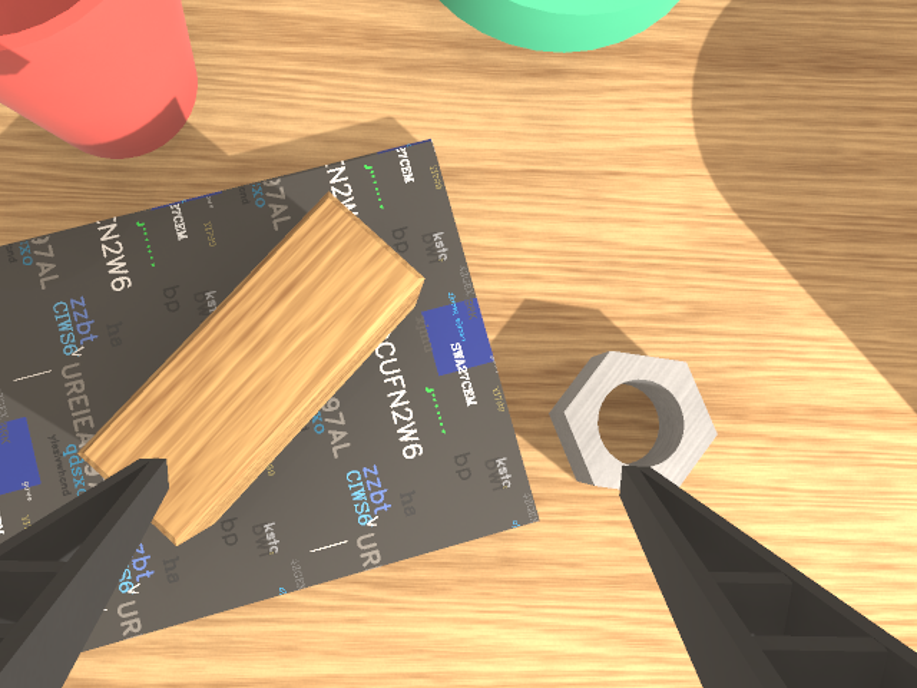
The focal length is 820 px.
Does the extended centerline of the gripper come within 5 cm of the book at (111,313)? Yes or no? no
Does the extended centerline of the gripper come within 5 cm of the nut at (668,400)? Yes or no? no
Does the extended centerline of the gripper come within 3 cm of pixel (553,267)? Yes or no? no
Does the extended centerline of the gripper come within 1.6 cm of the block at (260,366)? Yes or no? no
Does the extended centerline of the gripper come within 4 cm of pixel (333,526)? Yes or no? no
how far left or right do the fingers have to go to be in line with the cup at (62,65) Just about 7.3 cm to the left.
